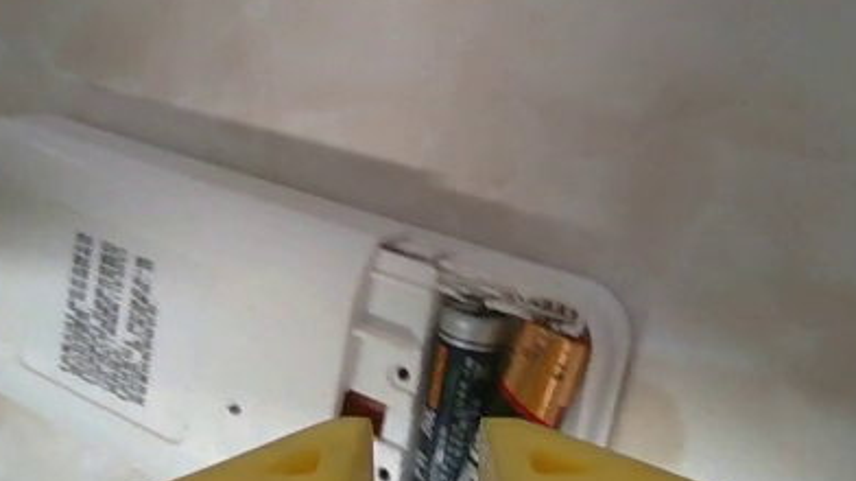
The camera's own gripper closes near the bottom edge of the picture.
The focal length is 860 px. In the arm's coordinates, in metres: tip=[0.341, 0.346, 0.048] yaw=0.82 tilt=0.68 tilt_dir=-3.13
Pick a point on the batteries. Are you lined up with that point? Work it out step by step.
Batteries: pixel (461, 455)
Spot straight below the gripper: (524, 397)
Error right in the image ≈ -0.009 m
Error up in the image ≈ -0.010 m
Image right, in the arm's axes = (cos(yaw), sin(yaw)) = (cos(0.82), sin(0.82)) = (0.682, 0.731)
Image up, in the arm's axes = (-sin(yaw), cos(yaw)) = (-0.731, 0.682)
Move = error right * image right + error up * image up = -0.009 * (0.682, 0.731) + (-0.010) * (-0.731, 0.682) = (0.001, -0.013) m
Goal = tip + move = (0.341, 0.346) + (0.001, -0.013) = (0.342, 0.333) m
Distance to move = sqrt(0.001^2 + (-0.013)^2) = 0.013 m
Lined up (within 0.02 m)? 0.013 < 0.02, so yes
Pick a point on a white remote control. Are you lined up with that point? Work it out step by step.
White remote control: pixel (160, 280)
Spot straight below the gripper: (524, 397)
Error right in the image ≈ -0.061 m
Error up in the image ≈ 0.013 m
Image right, in the arm's axes = (cos(yaw), sin(yaw)) = (cos(0.82), sin(0.82)) = (0.682, 0.731)
Image up, in the arm's axes = (-sin(yaw), cos(yaw)) = (-0.731, 0.682)
Move = error right * image right + error up * image up = -0.061 * (0.682, 0.731) + 0.013 * (-0.731, 0.682) = (-0.051, -0.036) m
Goal = tip + move = (0.341, 0.346) + (-0.051, -0.036) = (0.290, 0.310) m
Distance to move = sqrt((-0.051)^2 + (-0.036)^2) = 0.062 m
Lined up (within 0.02 m)? 0.062 >= 0.02, so no
